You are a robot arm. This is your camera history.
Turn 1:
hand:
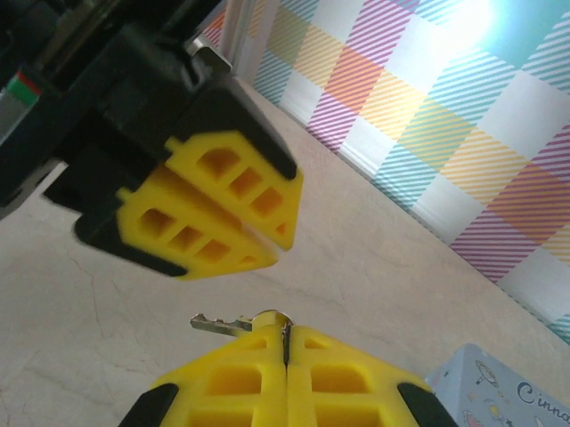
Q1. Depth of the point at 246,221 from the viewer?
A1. The camera sees the point at 246,221 at a depth of 11.2 centimeters.

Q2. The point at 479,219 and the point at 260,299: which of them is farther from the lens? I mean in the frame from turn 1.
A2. Comparing the point at 479,219 with the point at 260,299, the object at greater depth is the point at 479,219.

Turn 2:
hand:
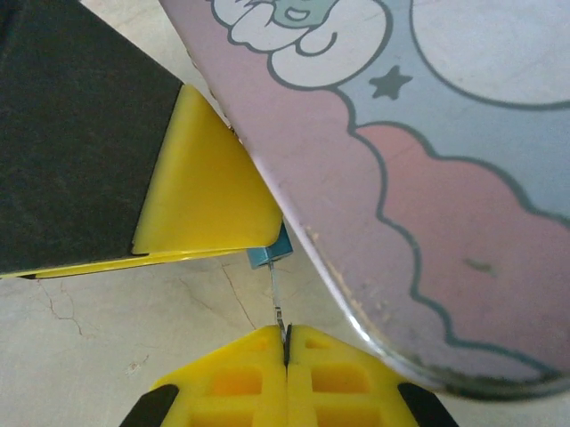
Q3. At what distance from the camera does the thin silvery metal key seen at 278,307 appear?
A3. Along the camera's viewing axis, the thin silvery metal key seen at 278,307 is 12.2 centimeters out.

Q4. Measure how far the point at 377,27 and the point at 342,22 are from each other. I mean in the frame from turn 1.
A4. The estimated distance from the point at 342,22 to the point at 377,27 is 6.9 centimeters.

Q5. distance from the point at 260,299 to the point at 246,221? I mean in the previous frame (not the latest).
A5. The estimated distance from the point at 246,221 to the point at 260,299 is 26.1 centimeters.

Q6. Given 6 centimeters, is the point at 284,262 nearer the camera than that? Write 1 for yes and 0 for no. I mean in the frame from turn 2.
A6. 0

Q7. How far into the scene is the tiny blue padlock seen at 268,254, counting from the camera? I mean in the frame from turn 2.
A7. The tiny blue padlock seen at 268,254 sits 9.6 centimeters from the camera.

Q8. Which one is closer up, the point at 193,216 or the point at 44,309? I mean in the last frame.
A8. Looking at the point at 193,216 and the point at 44,309, what sits nearer the lens is the point at 193,216.

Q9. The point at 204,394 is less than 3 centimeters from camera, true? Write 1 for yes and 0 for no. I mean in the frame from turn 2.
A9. 0

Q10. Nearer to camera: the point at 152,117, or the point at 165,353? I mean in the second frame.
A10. Comparing the point at 152,117 and the point at 165,353, the smaller distance from the camera belongs to the point at 152,117.

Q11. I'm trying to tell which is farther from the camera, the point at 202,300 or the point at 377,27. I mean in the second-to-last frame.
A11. Of the point at 202,300 and the point at 377,27, the one sitting further away is the point at 377,27.

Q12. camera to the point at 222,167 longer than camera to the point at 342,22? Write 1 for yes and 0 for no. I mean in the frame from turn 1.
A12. 0

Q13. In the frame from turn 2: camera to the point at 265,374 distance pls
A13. The depth of the point at 265,374 is 6.8 centimeters.

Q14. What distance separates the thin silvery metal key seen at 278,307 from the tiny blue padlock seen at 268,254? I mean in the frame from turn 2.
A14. A straight line from the thin silvery metal key seen at 278,307 to the tiny blue padlock seen at 268,254 would be 3.3 centimeters long.

